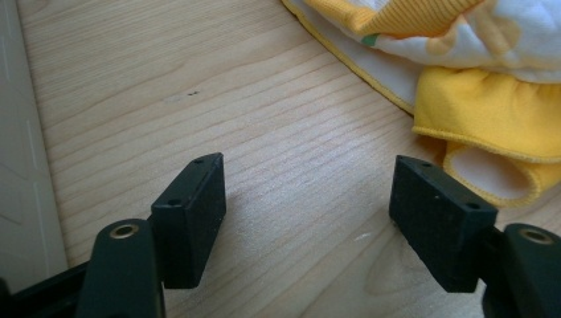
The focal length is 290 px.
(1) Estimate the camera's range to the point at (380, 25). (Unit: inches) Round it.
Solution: 5 inches
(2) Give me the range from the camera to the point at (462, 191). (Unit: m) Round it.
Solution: 0.07 metres
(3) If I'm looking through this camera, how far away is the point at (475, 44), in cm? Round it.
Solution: 10 centimetres
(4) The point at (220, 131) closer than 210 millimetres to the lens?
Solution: yes
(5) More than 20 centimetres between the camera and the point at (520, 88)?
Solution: no
